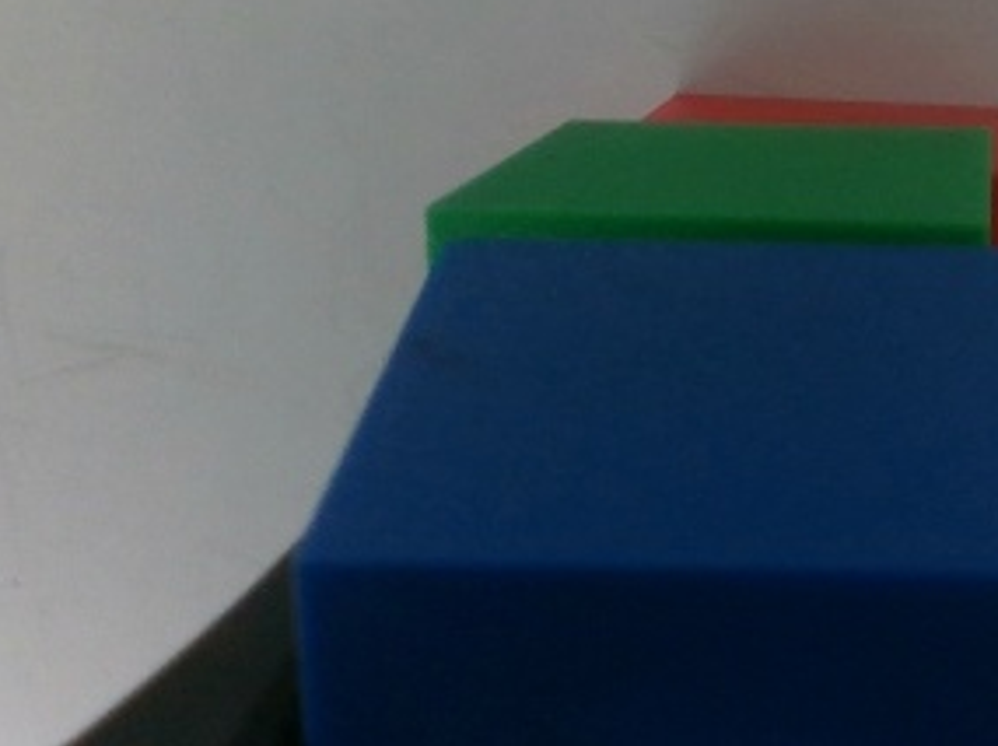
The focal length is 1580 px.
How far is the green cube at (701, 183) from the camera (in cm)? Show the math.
Real size ~ 5.7 cm
Endpoints: (455, 190), (990, 176)
Size in pixels = sqrt((990 - 455)**2 + (190 - 176)**2) = 535 px
Depth = focal length * real size / size in pixels = 1580 * 5.7 / 535 = 16.8 cm
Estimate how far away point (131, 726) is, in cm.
8.5
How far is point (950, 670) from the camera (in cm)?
8.6
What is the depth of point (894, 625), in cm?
8.5
